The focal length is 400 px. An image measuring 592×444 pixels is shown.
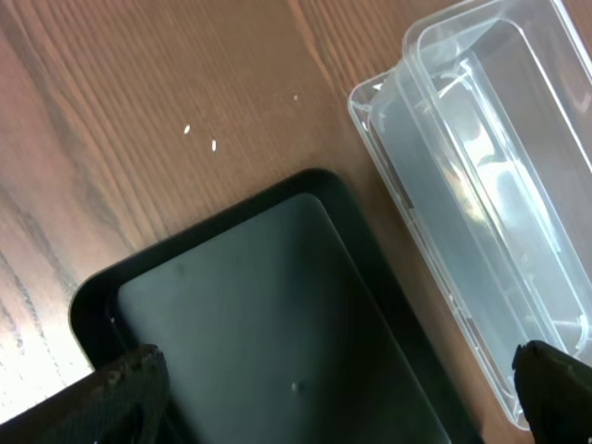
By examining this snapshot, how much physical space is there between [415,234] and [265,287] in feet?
0.43

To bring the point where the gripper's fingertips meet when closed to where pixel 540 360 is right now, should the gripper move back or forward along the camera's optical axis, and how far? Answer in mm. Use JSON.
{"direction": "back", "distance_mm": 19}

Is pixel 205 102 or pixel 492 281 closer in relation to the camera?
pixel 492 281

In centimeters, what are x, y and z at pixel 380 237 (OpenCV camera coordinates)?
(7.0, 1.3, 32.2)

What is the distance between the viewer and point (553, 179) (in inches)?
12.76

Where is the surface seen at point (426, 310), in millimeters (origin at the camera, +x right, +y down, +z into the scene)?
(108, 73, 322)

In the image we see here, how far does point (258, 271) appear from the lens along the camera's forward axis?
298 mm

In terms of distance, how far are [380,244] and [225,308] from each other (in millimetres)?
130

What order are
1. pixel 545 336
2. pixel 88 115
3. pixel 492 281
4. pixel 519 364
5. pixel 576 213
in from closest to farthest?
pixel 519 364 < pixel 545 336 < pixel 492 281 < pixel 88 115 < pixel 576 213

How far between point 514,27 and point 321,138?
0.17 m

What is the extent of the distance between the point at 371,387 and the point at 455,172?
17.6 cm

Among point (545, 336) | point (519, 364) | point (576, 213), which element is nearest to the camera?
point (519, 364)

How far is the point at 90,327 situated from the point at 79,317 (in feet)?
0.04

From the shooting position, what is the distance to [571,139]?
29.2 centimetres

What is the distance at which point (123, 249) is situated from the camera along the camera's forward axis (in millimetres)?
284

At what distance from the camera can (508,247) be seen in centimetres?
23.6

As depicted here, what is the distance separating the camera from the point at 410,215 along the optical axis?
0.33 m

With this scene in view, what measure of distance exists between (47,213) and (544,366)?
11.60 inches

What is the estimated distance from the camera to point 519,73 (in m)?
0.30

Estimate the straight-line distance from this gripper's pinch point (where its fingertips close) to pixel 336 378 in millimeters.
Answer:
223

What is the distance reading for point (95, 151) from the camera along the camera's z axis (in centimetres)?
28.8

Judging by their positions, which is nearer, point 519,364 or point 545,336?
point 519,364

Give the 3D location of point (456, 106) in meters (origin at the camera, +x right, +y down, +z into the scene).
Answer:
(0.146, -0.105, 0.350)

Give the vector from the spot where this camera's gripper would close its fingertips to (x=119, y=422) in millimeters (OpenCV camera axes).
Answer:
(-44, 6, -11)

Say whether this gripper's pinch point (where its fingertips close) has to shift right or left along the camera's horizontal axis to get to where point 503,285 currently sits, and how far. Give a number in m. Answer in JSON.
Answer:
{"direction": "right", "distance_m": 0.131}

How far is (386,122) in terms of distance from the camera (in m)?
0.31

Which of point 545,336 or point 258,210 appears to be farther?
point 258,210
